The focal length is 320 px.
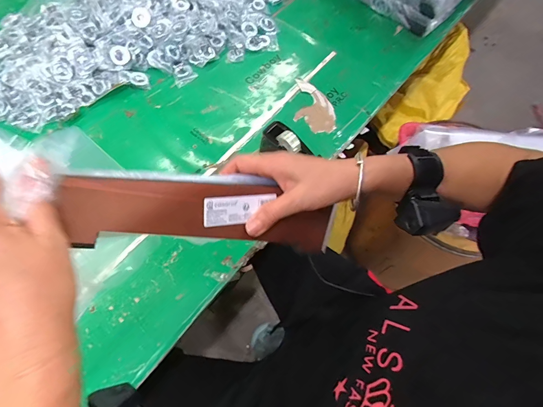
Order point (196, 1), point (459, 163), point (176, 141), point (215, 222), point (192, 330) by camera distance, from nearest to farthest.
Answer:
point (215, 222) < point (459, 163) < point (176, 141) < point (196, 1) < point (192, 330)

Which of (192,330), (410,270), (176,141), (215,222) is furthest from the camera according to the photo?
(192,330)

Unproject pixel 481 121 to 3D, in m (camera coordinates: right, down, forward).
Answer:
(1.162, -0.452, 1.780)

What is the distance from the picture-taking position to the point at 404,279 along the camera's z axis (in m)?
0.917

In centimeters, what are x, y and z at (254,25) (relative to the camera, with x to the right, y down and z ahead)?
(-3.6, -38.6, 69.4)

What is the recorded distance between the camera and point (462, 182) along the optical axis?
42.4cm

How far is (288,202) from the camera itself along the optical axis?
324 millimetres

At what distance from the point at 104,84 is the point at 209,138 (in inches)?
9.28

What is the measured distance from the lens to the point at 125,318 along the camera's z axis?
470mm

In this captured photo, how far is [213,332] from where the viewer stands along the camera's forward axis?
1.023 metres

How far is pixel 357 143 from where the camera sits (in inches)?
32.57

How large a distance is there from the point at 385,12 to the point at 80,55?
2.135ft

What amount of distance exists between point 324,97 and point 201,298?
43.8 centimetres

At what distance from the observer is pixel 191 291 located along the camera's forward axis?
489 millimetres

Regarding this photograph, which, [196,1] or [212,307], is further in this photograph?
[212,307]

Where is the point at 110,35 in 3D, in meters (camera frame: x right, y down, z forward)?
(-0.317, -0.331, 0.633)

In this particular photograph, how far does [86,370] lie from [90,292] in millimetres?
108

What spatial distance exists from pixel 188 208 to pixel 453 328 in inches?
12.00

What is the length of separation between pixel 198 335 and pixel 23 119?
74.0cm

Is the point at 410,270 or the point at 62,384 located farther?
the point at 410,270

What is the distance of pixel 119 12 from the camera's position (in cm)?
64.6

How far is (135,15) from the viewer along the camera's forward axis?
65.4 centimetres

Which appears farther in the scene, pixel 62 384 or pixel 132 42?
pixel 132 42
